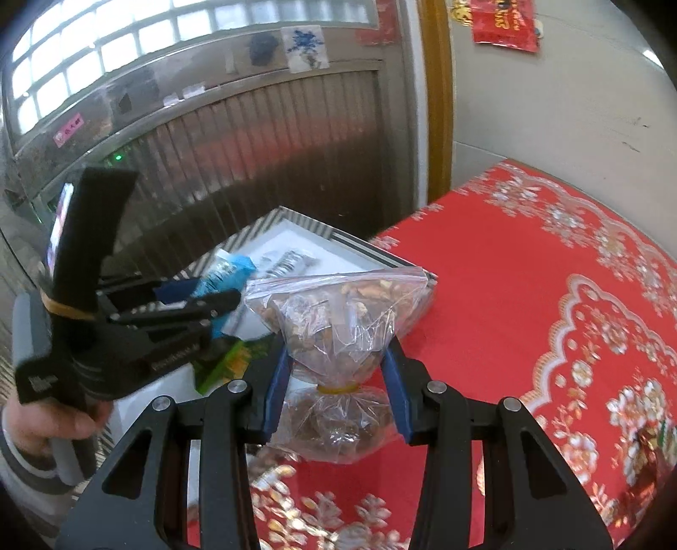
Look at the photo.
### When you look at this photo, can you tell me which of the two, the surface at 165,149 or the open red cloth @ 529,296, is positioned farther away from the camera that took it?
The surface at 165,149 is deeper.

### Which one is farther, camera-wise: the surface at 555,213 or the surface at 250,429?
That would be the surface at 555,213.

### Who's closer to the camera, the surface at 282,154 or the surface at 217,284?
Looks like the surface at 217,284.

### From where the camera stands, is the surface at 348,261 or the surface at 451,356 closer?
It looks like the surface at 451,356 is nearer.

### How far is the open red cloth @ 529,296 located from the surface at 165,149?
Straight line: 470 millimetres.

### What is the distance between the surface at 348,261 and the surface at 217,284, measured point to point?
approx 141 millimetres

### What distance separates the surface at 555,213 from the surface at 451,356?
Just about 339 millimetres.

